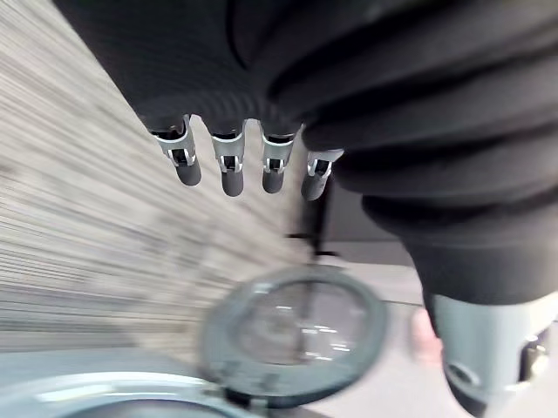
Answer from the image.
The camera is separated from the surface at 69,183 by 58.5 cm.
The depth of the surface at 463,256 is 9.4 cm.
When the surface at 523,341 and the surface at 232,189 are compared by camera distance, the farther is the surface at 232,189.
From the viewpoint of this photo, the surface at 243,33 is 7.7 cm away.
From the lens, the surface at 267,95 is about 9.7 cm away.
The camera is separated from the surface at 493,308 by 12.2 cm.
